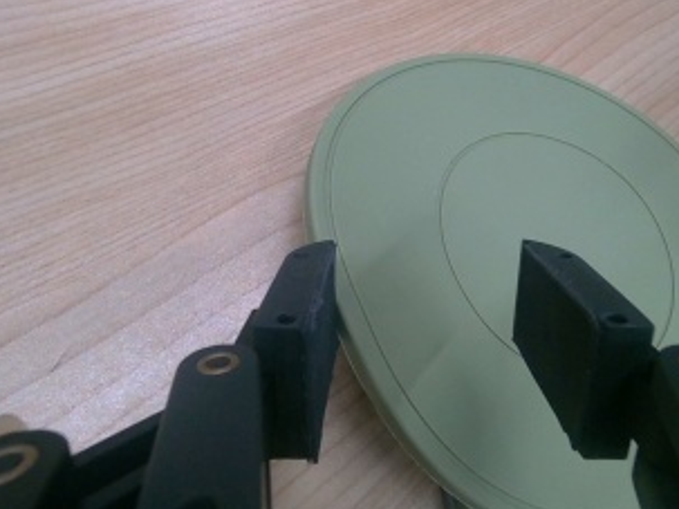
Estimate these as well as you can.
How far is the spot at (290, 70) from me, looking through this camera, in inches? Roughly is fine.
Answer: 7 inches.
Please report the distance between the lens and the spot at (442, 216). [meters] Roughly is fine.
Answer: 0.14 meters.
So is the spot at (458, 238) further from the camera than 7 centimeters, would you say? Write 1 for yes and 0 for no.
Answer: 1
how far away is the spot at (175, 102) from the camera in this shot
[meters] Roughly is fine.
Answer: 0.15 meters.
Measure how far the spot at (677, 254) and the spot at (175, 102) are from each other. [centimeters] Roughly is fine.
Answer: 17 centimeters.
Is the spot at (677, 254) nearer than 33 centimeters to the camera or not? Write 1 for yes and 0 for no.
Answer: 1
